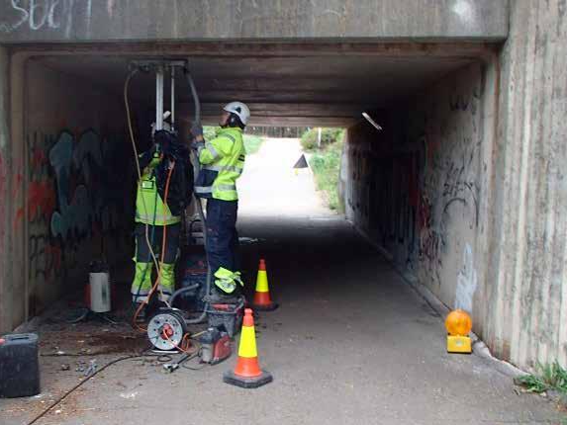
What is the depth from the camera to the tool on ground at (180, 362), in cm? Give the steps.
Edge pixels: (163, 369), (198, 352)
True size across the line of sight ≈ 36.1 cm
Size in pixels = √((198 − 163)² + (369 − 352)²) = 39 px
Focal length ≈ 640 px
Distance = focal length × true size / size in pixels = 640 × 36.1 / 39 = 592.4 cm
